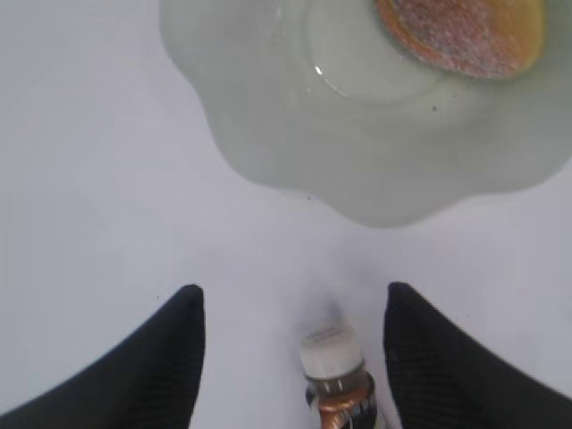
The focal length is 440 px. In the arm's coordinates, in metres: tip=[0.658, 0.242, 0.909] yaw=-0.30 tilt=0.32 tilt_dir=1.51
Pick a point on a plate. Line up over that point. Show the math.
Plate: pixel (320, 109)
Where the gripper would land: (309, 239)
Error right in the image ≈ 0.006 m
Error up in the image ≈ 0.076 m
Image right, in the arm's axes = (cos(yaw), sin(yaw)) = (cos(-0.30), sin(-0.30)) = (0.955, -0.296)
Image up, in the arm's axes = (-sin(yaw), cos(yaw)) = (0.296, 0.955)
Move = error right × image right + error up × image up = 0.006 × (0.955, -0.296) + 0.076 × (0.296, 0.955) = (0.028, 0.071) m
Goal = tip + move = (0.658, 0.242) + (0.028, 0.071) = (0.686, 0.313) m
Length of the move = √(0.028² + 0.071²) = 0.076 m
Lined up before the move (within 0.02 m)? 0.076 ≥ 0.02, so no
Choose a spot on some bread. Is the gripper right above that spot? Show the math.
Bread: pixel (489, 39)
Where the gripper would land: (309, 239)
Error right in the image ≈ 0.080 m
Error up in the image ≈ 0.099 m
Image right, in the arm's axes = (cos(yaw), sin(yaw)) = (cos(-0.30), sin(-0.30)) = (0.955, -0.296)
Image up, in the arm's axes = (-sin(yaw), cos(yaw)) = (0.296, 0.955)
Move = error right × image right + error up × image up = 0.080 × (0.955, -0.296) + 0.099 × (0.296, 0.955) = (0.106, 0.071) m
Goal = tip + move = (0.658, 0.242) + (0.106, 0.071) = (0.764, 0.313) m
Length of the move = √(0.106² + 0.071²) = 0.128 m
Lined up (within 0.02 m)? 0.128 ≥ 0.02, so no
